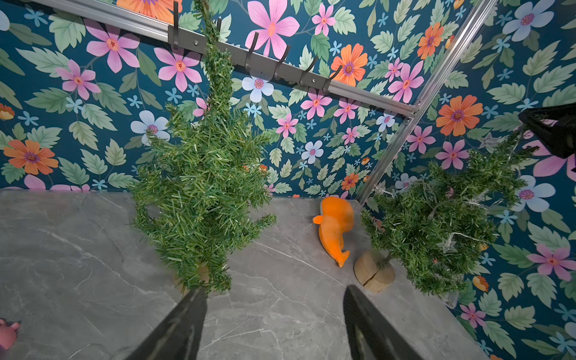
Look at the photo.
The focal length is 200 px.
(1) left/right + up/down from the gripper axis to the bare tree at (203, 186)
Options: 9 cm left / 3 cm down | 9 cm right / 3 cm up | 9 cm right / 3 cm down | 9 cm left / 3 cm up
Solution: 9 cm left / 3 cm down
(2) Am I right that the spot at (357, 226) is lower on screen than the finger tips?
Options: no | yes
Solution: no
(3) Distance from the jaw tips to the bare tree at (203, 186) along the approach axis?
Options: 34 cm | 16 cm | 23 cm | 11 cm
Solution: 16 cm
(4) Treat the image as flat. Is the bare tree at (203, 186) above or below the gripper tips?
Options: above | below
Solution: above
